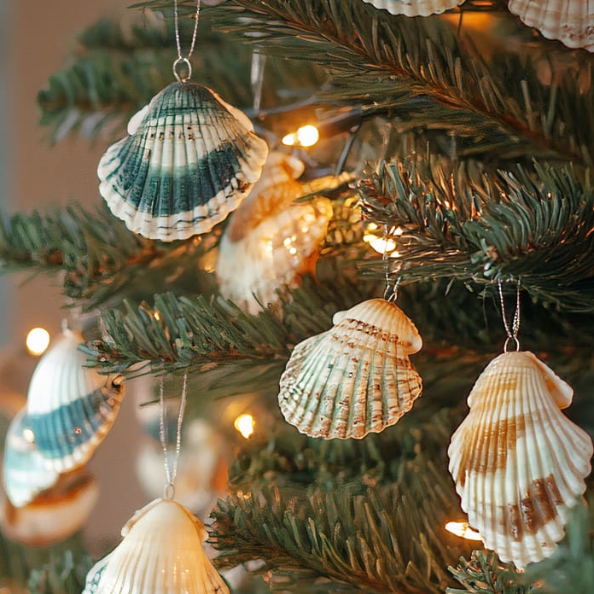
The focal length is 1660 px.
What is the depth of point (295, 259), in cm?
66.3
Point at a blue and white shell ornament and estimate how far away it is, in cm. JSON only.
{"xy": [182, 160], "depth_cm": 61.3}
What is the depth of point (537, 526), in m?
0.556
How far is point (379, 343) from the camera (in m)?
0.598
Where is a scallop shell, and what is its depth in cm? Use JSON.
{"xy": [518, 457], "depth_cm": 56.3}
